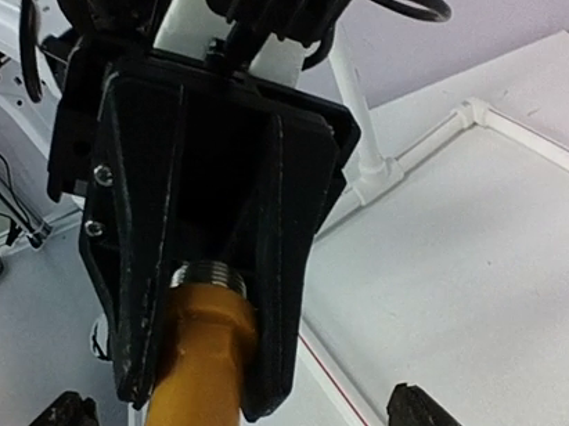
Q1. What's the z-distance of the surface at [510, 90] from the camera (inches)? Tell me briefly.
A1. Somewhere near 25.9in.

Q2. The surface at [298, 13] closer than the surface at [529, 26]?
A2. Yep.

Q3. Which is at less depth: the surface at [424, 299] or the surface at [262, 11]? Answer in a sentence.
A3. The surface at [262, 11] is nearer the lens.

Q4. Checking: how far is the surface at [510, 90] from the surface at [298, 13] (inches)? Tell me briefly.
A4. Straight line: 25.9in.

